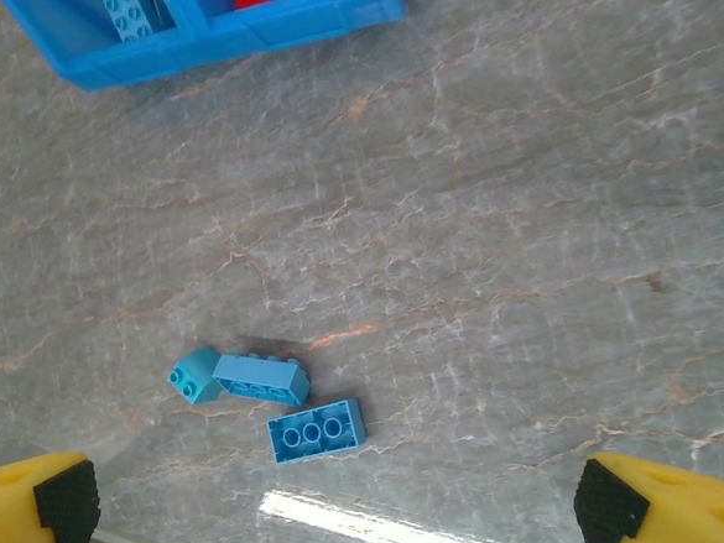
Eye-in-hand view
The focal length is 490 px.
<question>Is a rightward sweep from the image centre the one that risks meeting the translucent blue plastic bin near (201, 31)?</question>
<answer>No</answer>
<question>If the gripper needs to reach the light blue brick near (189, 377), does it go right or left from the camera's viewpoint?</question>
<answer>Left</answer>
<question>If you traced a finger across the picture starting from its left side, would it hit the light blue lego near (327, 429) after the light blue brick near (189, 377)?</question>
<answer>Yes</answer>
